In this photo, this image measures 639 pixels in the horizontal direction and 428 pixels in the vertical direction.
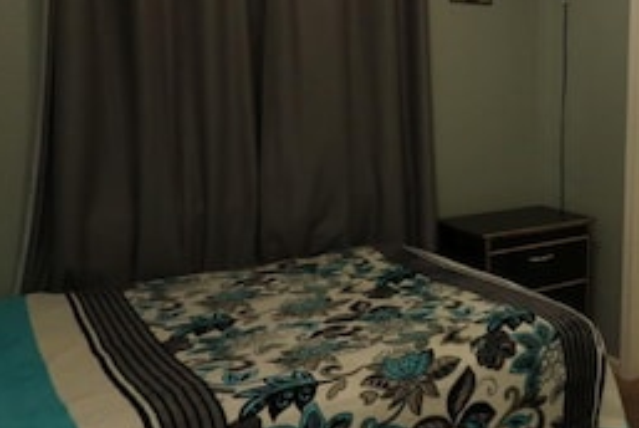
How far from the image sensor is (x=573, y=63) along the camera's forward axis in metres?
3.22

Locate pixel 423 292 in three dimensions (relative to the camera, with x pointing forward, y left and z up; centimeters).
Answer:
(234, -34, -25)

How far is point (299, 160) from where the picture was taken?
2.92 metres

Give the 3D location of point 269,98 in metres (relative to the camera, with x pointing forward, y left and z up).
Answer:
(2.85, 0.16, 0.44)

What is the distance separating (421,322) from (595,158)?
5.06 ft

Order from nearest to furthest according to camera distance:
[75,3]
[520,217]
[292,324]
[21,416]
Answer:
1. [21,416]
2. [292,324]
3. [75,3]
4. [520,217]

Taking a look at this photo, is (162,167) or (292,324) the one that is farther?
(162,167)

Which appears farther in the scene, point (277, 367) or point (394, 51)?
point (394, 51)

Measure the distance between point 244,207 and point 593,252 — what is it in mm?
1581

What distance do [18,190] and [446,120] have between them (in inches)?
65.6

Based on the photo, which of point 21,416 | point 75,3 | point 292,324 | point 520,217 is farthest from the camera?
point 520,217

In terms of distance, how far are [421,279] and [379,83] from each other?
95cm

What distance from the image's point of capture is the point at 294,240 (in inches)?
117

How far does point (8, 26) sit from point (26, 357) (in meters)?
1.13

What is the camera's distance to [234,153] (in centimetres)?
281

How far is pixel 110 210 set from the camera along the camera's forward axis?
272cm

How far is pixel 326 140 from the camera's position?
2.96 meters

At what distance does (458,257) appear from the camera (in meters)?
3.16

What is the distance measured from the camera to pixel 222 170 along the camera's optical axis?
2.82 metres

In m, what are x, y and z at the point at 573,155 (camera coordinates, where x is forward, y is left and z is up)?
(3.28, -1.20, 0.28)

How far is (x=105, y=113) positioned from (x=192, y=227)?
48 cm

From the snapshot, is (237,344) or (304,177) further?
(304,177)

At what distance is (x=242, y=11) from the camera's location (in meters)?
2.74
